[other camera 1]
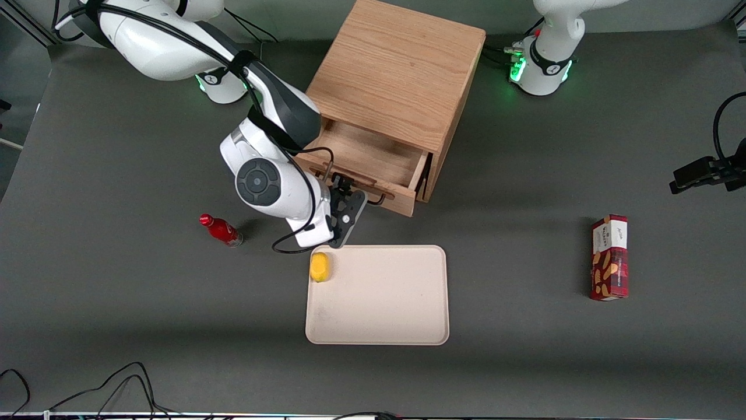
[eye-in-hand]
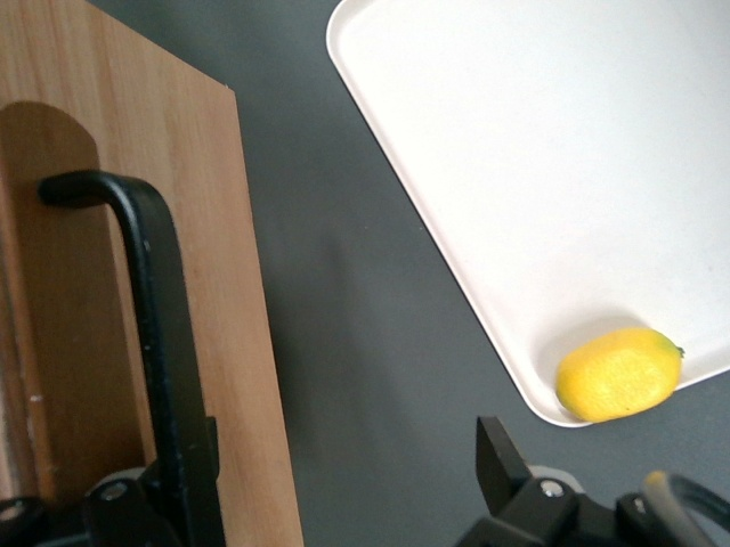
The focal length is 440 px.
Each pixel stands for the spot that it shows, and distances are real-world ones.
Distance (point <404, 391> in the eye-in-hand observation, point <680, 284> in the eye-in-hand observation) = 225 millimeters.
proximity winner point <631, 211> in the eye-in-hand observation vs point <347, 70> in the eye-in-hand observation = Point <631, 211> in the eye-in-hand observation.
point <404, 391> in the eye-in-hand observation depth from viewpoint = 380 millimeters.
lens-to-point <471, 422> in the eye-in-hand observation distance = 365 millimeters.
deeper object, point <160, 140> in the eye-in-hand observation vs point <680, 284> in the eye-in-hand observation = Point <680, 284> in the eye-in-hand observation.
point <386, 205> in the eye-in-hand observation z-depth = 373 millimeters.
